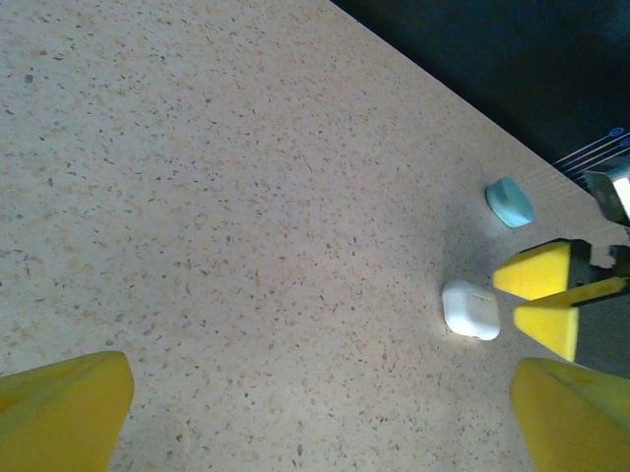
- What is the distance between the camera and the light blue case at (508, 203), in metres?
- 0.413 metres.
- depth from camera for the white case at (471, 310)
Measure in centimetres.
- That's 29.9 centimetres.
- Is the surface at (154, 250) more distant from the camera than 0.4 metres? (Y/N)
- N
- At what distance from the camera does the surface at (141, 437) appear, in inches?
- It's roughly 6.4 inches from the lens.
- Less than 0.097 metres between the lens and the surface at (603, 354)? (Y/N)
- N
